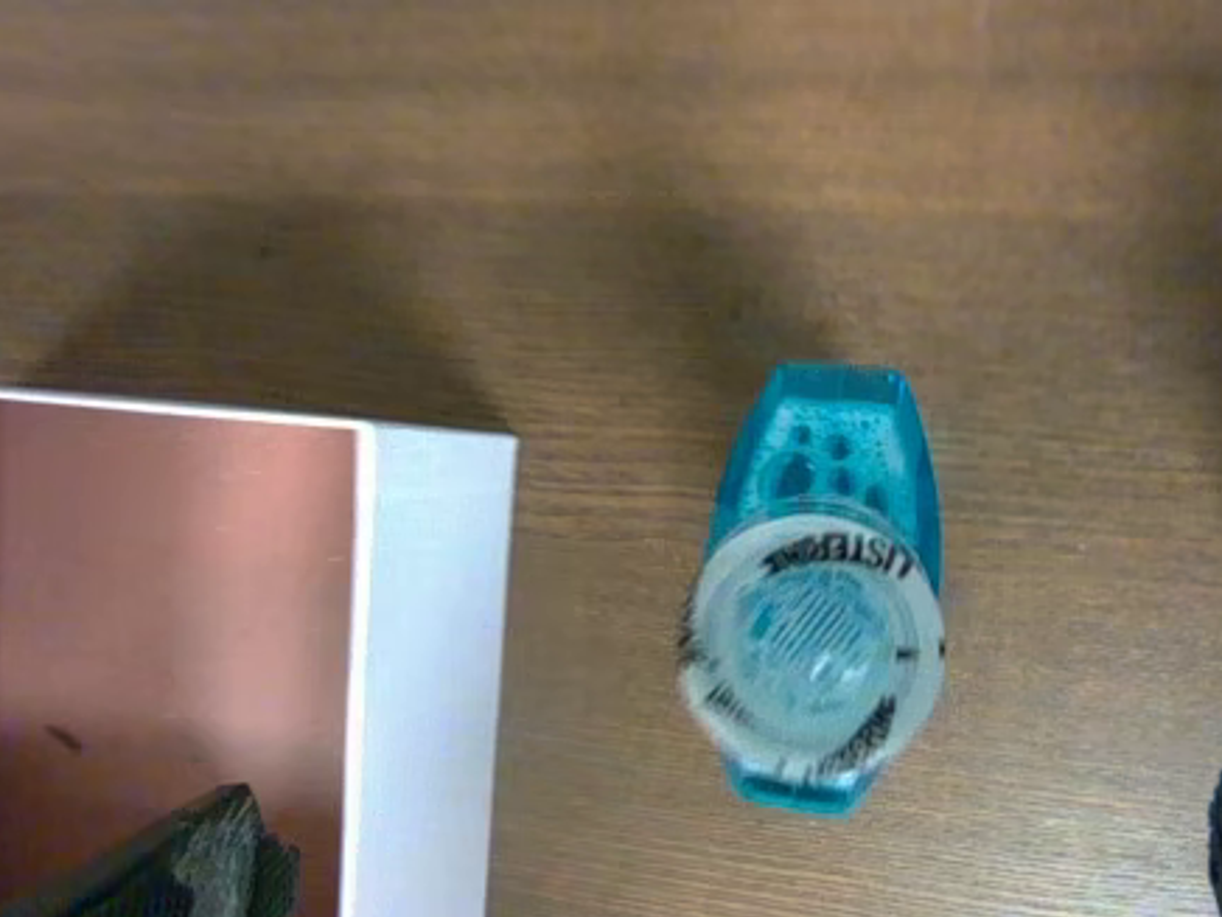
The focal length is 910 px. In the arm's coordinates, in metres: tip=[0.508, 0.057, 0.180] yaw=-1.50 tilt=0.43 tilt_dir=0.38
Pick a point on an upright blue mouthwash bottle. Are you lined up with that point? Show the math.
Upright blue mouthwash bottle: pixel (814, 618)
Spot straight below the gripper: (788, 607)
Offset right in the image ≈ 0.012 m
Offset up in the image ≈ 0.022 m
Image right, in the arm's axes = (cos(yaw), sin(yaw)) = (cos(-1.50), sin(-1.50)) = (0.071, -0.997)
Image up, in the arm's axes = (-sin(yaw), cos(yaw)) = (0.997, 0.071)
Move = offset right × image right + offset up × image up = 0.012 × (0.071, -0.997) + 0.022 × (0.997, 0.071) = (0.023, -0.010) m
Target = tip + move = (0.508, 0.057) + (0.023, -0.010) = (0.531, 0.047) m
Length of the move = √(0.023² + (-0.010)²) = 0.025 m
Lined up (within 0.02 m)? 0.025 ≥ 0.02, so no
